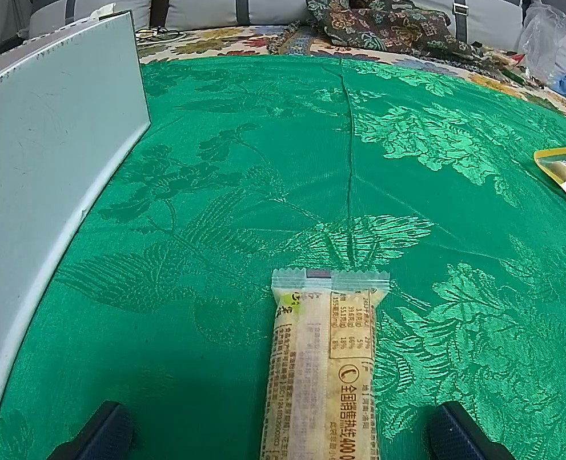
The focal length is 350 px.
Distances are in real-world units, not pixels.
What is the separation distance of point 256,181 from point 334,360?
0.125 meters

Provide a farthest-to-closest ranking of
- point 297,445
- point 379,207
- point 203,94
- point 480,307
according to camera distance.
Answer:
point 203,94 → point 379,207 → point 480,307 → point 297,445

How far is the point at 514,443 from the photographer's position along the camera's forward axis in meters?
0.092

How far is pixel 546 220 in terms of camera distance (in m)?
0.191

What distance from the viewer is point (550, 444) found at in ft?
0.290

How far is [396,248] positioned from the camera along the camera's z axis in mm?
163

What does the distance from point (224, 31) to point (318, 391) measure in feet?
3.619

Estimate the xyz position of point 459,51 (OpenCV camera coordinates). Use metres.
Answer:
(0.443, -0.486, 0.748)

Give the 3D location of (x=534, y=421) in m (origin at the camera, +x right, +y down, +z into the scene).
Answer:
(0.101, 0.068, 0.097)

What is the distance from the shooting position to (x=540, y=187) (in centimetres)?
22.1

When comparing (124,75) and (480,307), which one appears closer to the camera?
(480,307)

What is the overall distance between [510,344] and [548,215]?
0.128 meters

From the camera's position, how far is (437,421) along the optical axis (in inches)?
3.72

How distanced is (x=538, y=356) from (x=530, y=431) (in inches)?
1.44

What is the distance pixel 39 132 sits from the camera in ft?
0.449

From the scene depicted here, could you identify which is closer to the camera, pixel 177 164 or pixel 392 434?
pixel 392 434

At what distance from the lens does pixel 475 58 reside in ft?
2.493

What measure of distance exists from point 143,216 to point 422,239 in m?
0.147

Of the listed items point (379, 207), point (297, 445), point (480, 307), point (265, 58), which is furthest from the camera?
point (265, 58)

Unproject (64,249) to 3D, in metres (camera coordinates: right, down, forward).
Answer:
(-0.116, 0.005, 0.162)

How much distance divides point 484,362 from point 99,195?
0.225 meters

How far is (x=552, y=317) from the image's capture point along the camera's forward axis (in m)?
0.133

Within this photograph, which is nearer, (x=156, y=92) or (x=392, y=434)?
(x=392, y=434)
